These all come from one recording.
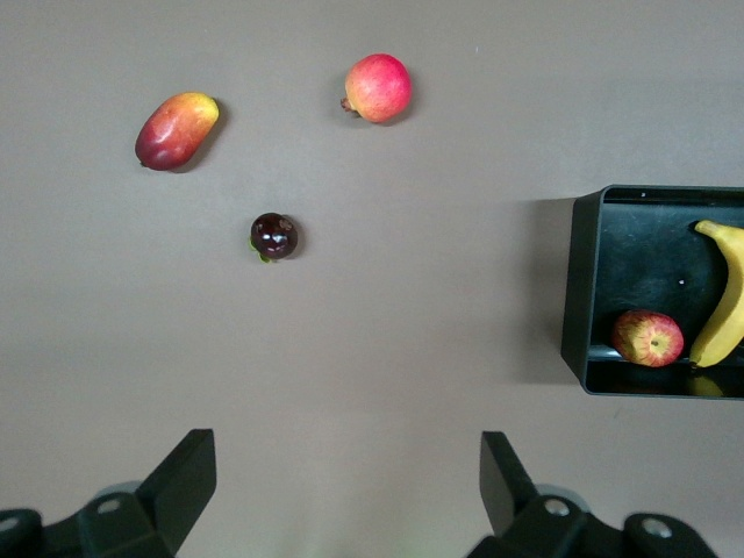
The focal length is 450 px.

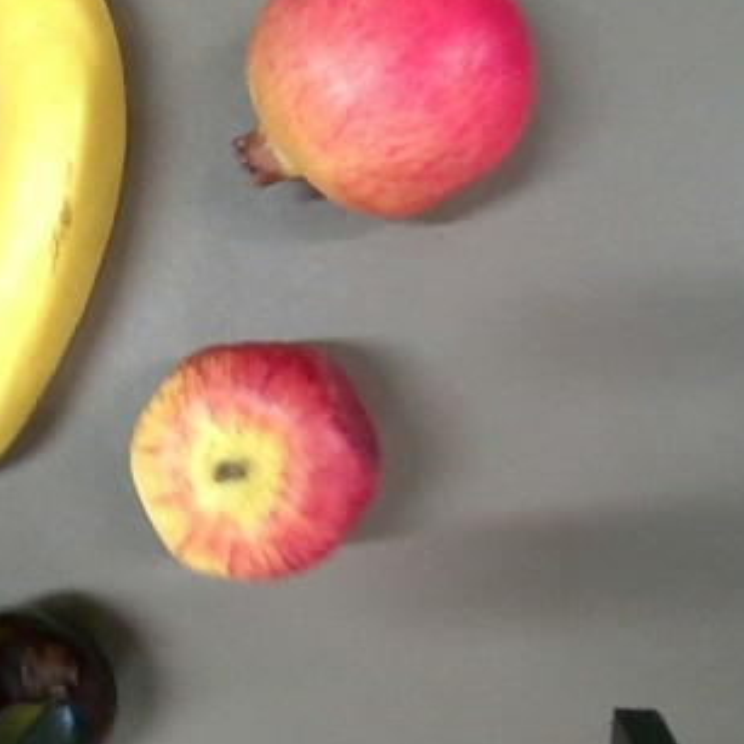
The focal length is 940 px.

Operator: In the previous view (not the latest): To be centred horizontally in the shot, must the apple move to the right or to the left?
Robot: left
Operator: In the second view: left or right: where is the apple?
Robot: left
